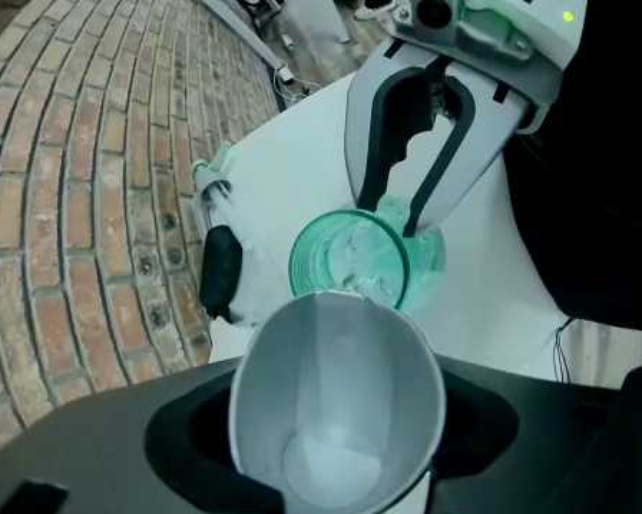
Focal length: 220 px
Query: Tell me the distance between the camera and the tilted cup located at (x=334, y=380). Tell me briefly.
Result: That's 103 millimetres.
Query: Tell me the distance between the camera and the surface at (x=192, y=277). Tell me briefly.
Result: That's 422 millimetres.
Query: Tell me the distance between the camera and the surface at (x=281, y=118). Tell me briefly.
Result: That's 385 millimetres.
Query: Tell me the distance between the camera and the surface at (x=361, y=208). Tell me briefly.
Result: That's 127 millimetres.
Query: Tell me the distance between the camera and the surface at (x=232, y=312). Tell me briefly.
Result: That's 443 millimetres.
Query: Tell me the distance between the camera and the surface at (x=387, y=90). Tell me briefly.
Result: That's 103 millimetres.
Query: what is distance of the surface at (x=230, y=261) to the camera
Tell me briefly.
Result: The camera is 379 millimetres from the surface at (x=230, y=261).
